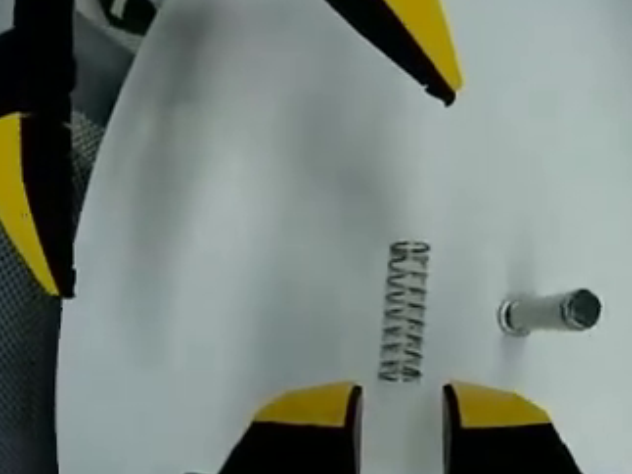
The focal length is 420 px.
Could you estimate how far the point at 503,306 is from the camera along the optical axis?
14.6 cm

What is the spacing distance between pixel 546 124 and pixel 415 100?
0.061 meters

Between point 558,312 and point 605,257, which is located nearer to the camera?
point 558,312

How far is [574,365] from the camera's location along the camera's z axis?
137 mm

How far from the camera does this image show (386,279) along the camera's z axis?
157mm

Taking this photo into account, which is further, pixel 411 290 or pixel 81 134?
pixel 81 134

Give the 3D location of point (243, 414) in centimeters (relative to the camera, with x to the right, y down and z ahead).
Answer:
(-3.1, 7.0, 15.3)

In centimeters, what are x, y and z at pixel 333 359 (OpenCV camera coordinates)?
(0.6, 4.6, 15.3)

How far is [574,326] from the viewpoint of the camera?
0.298 feet

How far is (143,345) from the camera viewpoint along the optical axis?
0.165 m

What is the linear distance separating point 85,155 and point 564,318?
9.34 inches

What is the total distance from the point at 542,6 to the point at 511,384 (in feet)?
0.633

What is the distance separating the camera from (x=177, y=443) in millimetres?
154

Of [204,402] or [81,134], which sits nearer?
[204,402]

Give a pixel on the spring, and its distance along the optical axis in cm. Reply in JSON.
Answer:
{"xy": [407, 308], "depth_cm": 15.2}

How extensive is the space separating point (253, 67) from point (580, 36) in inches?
6.77

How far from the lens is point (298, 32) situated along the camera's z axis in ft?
0.622

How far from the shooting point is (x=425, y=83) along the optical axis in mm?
93
